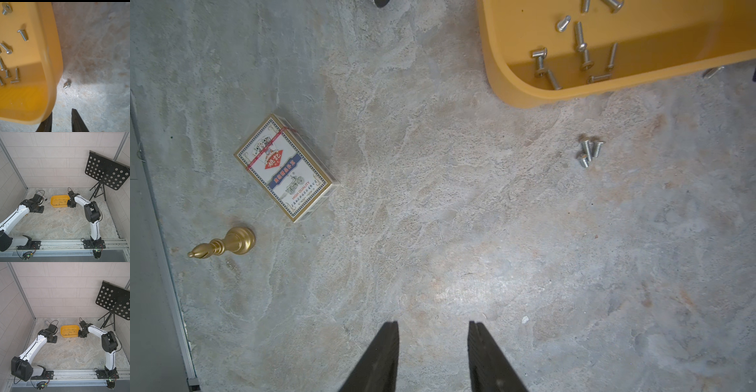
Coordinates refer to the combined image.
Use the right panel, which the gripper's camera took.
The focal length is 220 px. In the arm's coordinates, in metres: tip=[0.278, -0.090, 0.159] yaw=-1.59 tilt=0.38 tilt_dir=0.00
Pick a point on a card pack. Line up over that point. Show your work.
Card pack: pixel (285, 167)
Spot straight below the gripper: (438, 239)
Offset right in the picture ≈ -0.152 m
Offset up in the picture ≈ 0.073 m
Picture right, in the arm's axes = (cos(yaw), sin(yaw)) = (cos(-1.59), sin(-1.59)) = (-0.019, -1.000)
Picture up, in the arm's axes = (-sin(yaw), cos(yaw)) = (1.000, -0.019)
Move = offset right × picture right + offset up × picture up = -0.152 × (-0.019, -1.000) + 0.073 × (1.000, -0.019) = (0.076, 0.151) m
Target = tip + move = (0.278, -0.090) + (0.076, 0.151) = (0.354, 0.061) m
Distance to move = √(0.076² + 0.151²) = 0.169 m
Lined up already (within 0.02 m)? 0.169 ≥ 0.02, so no
